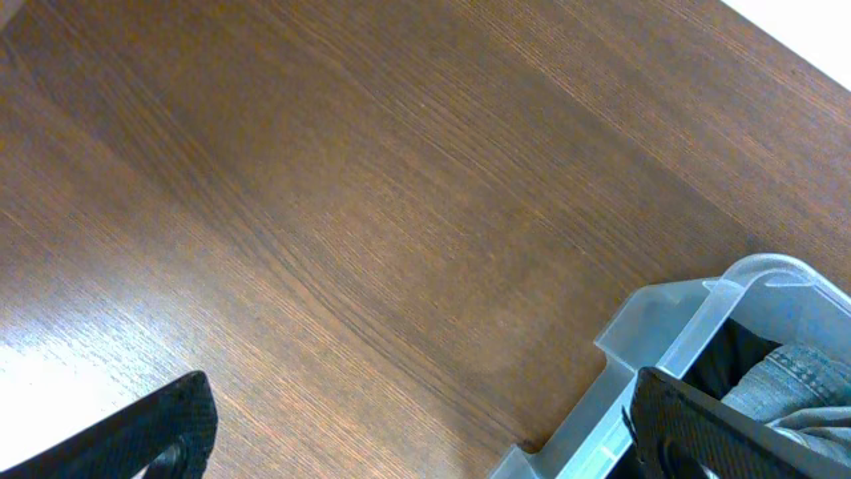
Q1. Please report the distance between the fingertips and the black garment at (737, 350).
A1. approx 28.1 centimetres

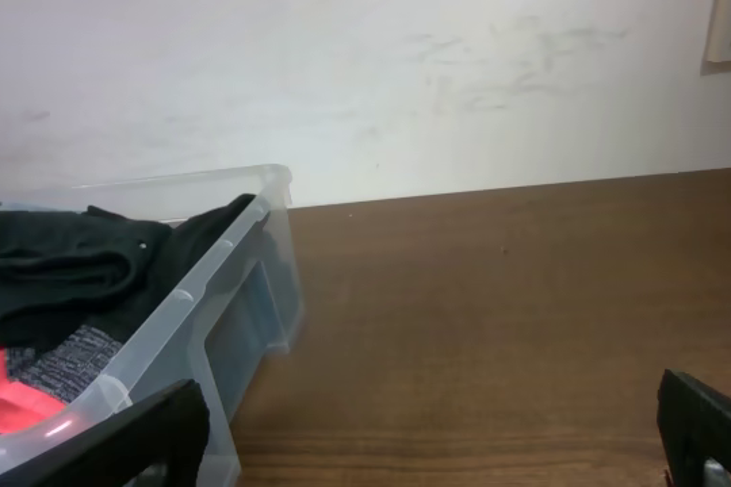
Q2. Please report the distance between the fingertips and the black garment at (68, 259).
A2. approx 24.4 centimetres

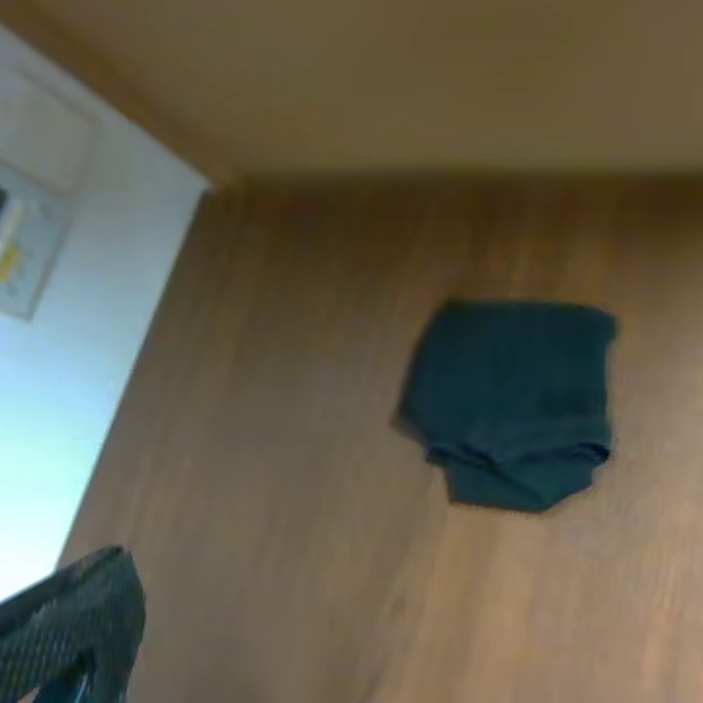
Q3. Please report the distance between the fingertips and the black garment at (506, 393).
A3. approx 37.9 centimetres

